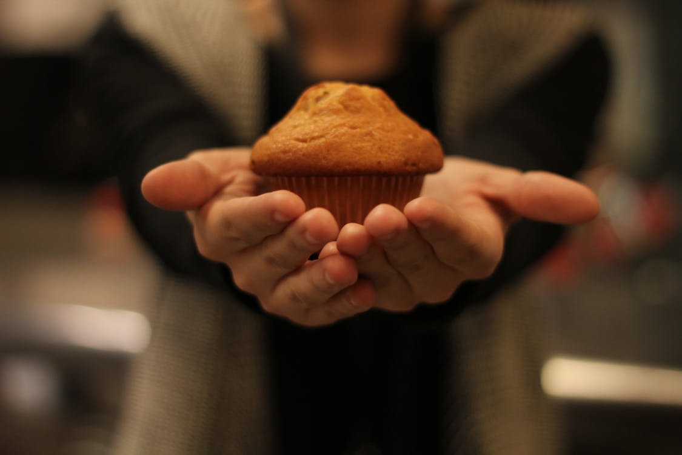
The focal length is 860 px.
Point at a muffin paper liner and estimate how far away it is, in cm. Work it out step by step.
Position in the image: (350, 192)
Edges: (273, 188), (419, 193)
Span in the image = √((419 - 273)² + (193 - 188)²) = 146 px
Actual span ≈ 5.8 cm
Distance = focal length × actual span / span in the image = 860 × 5.8 / 146 = 34.2 cm
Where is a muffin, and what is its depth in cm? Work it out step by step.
Position in the image: (347, 151)
Edges: (254, 144), (442, 158)
Span in the image = √((442 - 254)² + (158 - 144)²) = 189 px
Actual span ≈ 7.5 cm
Distance = focal length × actual span / span in the image = 860 × 7.5 / 189 = 34.1 cm
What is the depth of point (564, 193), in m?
0.298
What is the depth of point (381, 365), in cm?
46.9
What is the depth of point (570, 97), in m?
0.435
